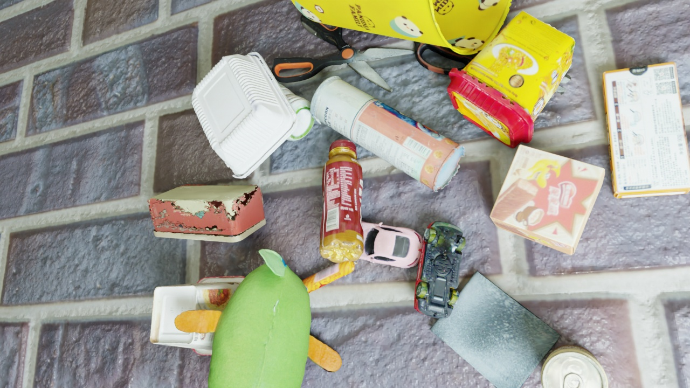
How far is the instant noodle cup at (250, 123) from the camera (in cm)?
72.8
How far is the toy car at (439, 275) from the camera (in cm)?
62.0
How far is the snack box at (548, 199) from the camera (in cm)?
57.4
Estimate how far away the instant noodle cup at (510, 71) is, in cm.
60.0
